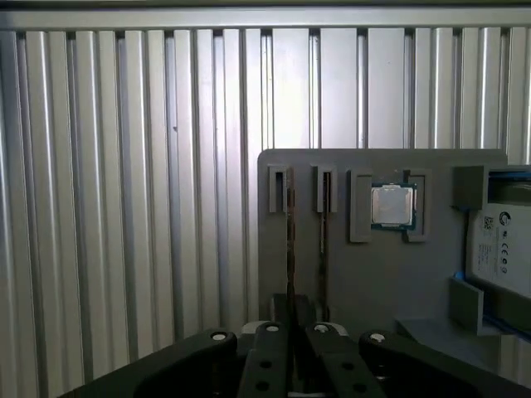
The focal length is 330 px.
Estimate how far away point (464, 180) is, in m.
0.251
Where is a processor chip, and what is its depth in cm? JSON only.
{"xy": [393, 201], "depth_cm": 25.8}
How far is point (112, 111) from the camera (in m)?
0.267
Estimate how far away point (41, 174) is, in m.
0.270
